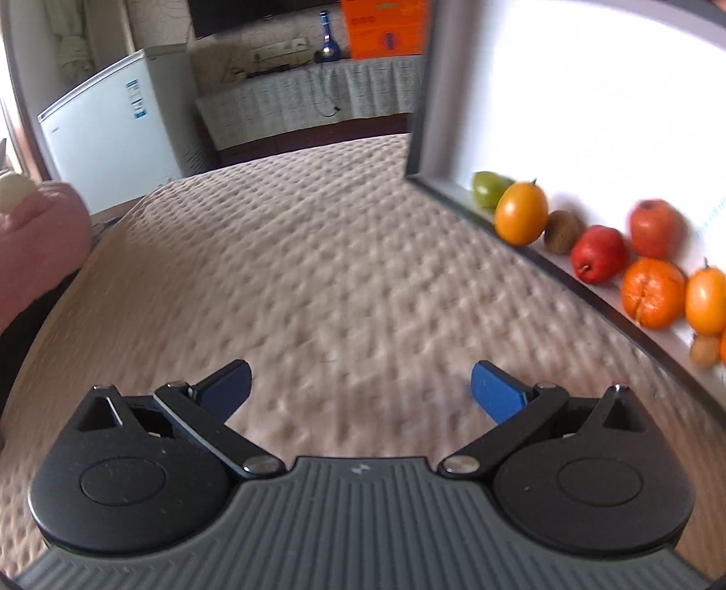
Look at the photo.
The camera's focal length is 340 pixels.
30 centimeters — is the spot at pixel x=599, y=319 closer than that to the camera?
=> yes
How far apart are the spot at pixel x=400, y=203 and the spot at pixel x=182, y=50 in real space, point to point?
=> Roughly 1988 millimeters in a straight line.
